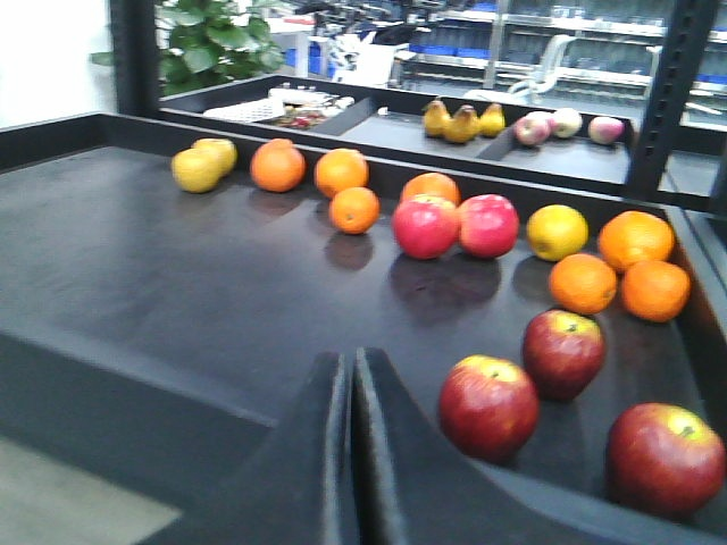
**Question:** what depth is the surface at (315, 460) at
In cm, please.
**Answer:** 8.0

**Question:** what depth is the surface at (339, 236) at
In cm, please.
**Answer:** 88.8

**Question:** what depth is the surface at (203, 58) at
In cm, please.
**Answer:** 255.1

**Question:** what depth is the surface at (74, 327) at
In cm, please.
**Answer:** 59.8

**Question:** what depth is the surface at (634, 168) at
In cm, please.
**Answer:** 93.1

